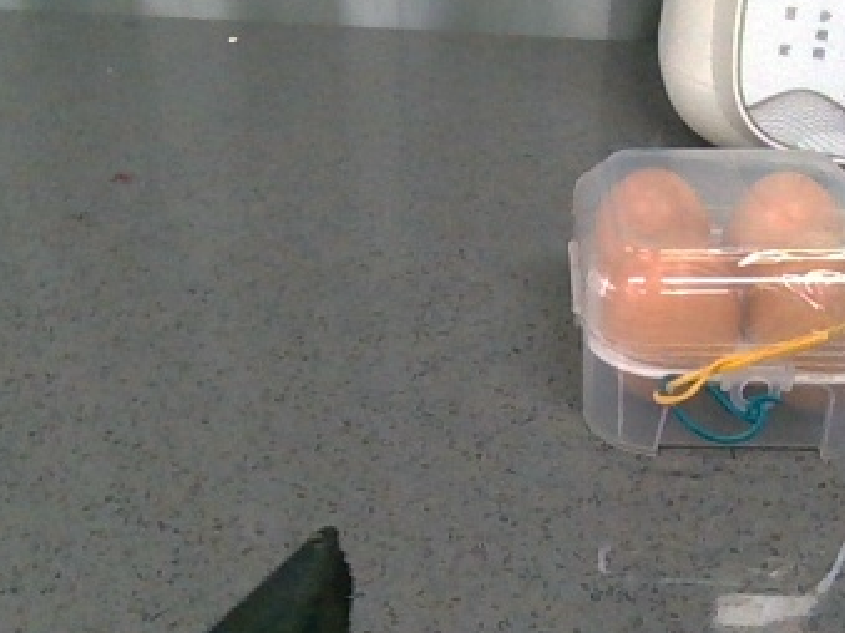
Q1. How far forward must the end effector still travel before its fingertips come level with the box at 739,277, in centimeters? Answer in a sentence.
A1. For the fingertips to be even with the box at 739,277, the arm must advance 18.8 centimetres.

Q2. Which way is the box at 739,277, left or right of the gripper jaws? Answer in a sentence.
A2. To line up with the box at 739,277, the gripper must shift right.

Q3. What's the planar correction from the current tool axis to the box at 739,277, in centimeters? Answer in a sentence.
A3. The in-plane displacement from the gripper axis to the box at 739,277 amounts to 4.8 centimetres right and 5.7 centimetres down.

